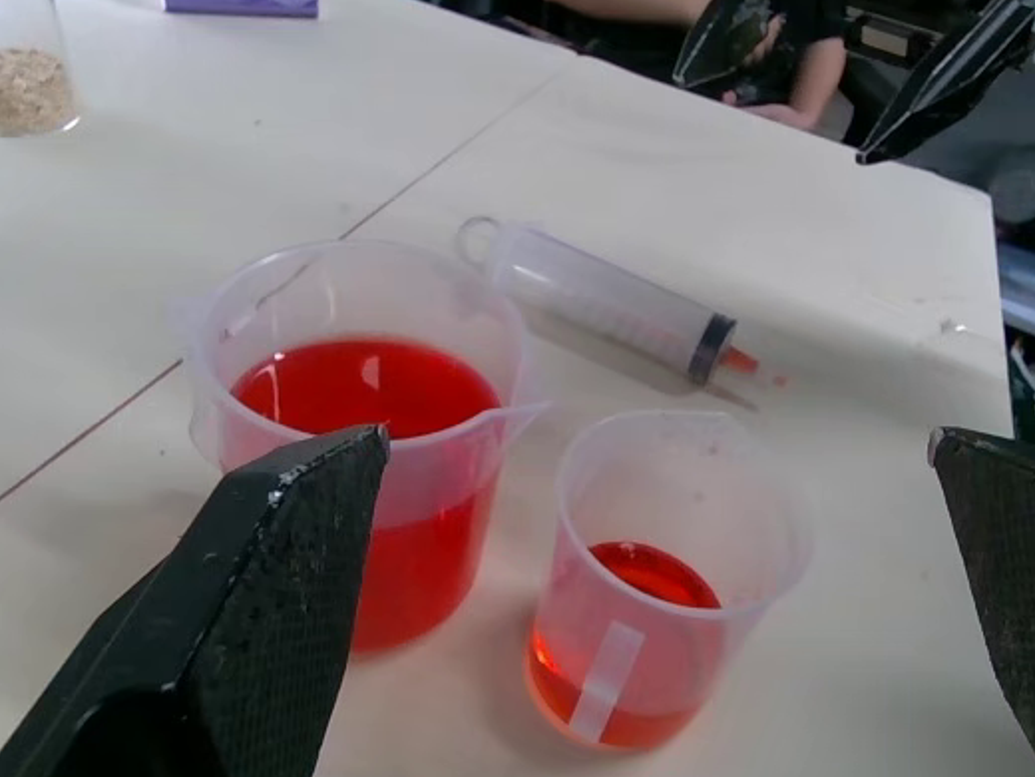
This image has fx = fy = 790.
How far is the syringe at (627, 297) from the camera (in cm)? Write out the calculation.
Real size ~ 3.5 cm
Opposite edges: (609, 337), (637, 276)
Size in pixels = sqrt((637 - 609)**2 + (337 - 276)**2) = 67 px
Distance = focal length * real size / size in pixels = 790 * 3.5 / 67 = 41.3 cm
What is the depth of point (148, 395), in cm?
32.0
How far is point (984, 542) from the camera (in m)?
0.09
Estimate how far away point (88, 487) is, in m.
0.28
